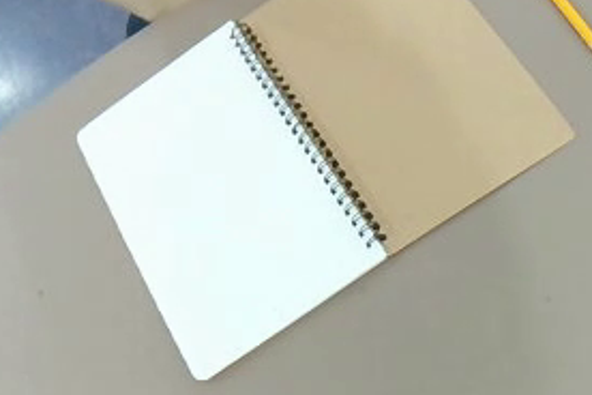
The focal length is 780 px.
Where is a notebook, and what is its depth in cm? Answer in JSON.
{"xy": [322, 136], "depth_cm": 49.0}
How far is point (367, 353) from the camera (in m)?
0.458
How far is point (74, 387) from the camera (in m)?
0.489
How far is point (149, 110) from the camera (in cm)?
51.5
